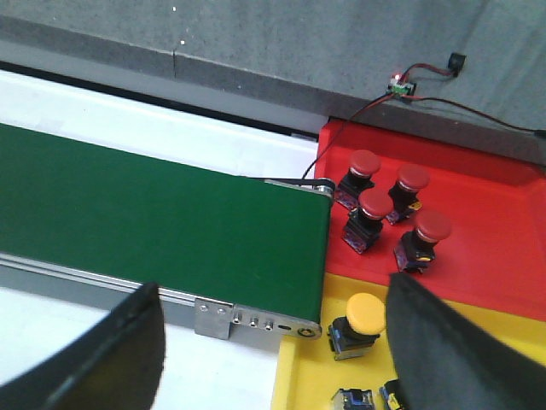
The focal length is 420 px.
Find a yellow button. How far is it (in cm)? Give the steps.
Pixel: (364, 313)
Edge pixels: (365, 293), (365, 334)
Size in pixels = 334 − 293 = 41 px
Physical size ≈ 3.6 cm
Depth = focal length × physical size / size in pixels = 420 × 3.6 / 41 = 36.9 cm
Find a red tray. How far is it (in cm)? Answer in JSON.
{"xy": [490, 265], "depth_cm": 51.8}
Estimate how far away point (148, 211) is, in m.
0.417
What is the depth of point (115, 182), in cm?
43.5
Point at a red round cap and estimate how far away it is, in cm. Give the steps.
Pixel: (432, 225)
Edge pixels: (415, 225), (450, 225)
Size in pixels = 450 − 415 = 35 px
Physical size ≈ 3.7 cm
Depth = focal length × physical size / size in pixels = 420 × 3.7 / 35 = 44.4 cm
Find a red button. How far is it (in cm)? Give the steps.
Pixel: (364, 161)
Edge pixels: (350, 162), (380, 162)
Size in pixels = 380 − 350 = 30 px
Physical size ≈ 3.5 cm
Depth = focal length × physical size / size in pixels = 420 × 3.5 / 30 = 49.0 cm
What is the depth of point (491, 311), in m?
0.441
